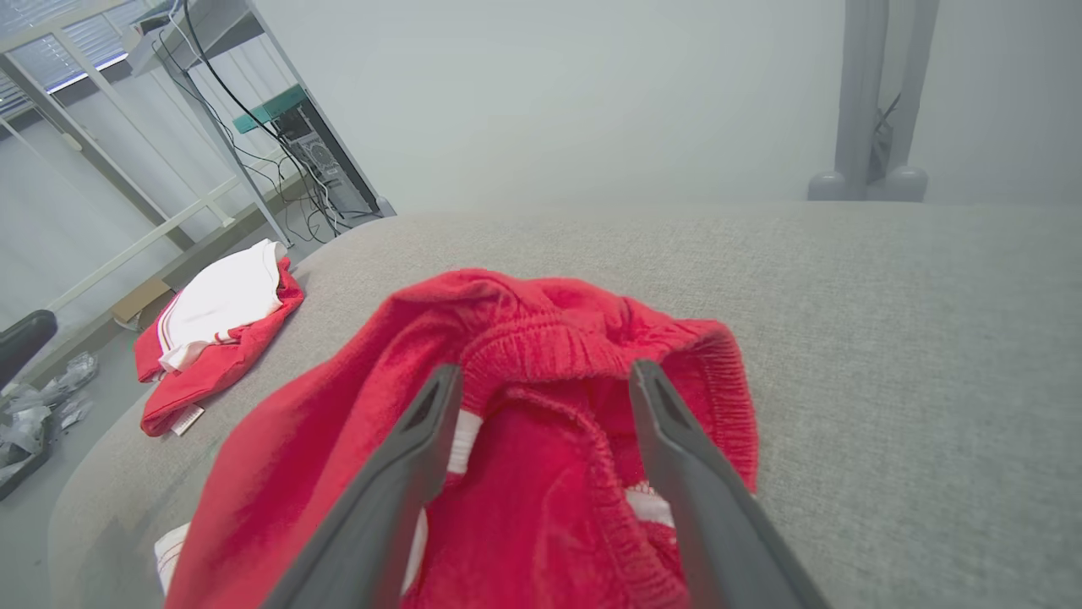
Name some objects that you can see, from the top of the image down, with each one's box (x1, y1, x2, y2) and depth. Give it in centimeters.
teal box: [232, 85, 308, 134]; 138.1 cm
computer tower: [272, 99, 379, 218]; 155.5 cm
folded red white garment: [133, 239, 303, 436]; 40.1 cm
red garment: [133, 258, 303, 436]; 35.1 cm
red garment: [166, 270, 758, 609]; 13.3 cm
cardboard box: [111, 277, 175, 332]; 176.5 cm

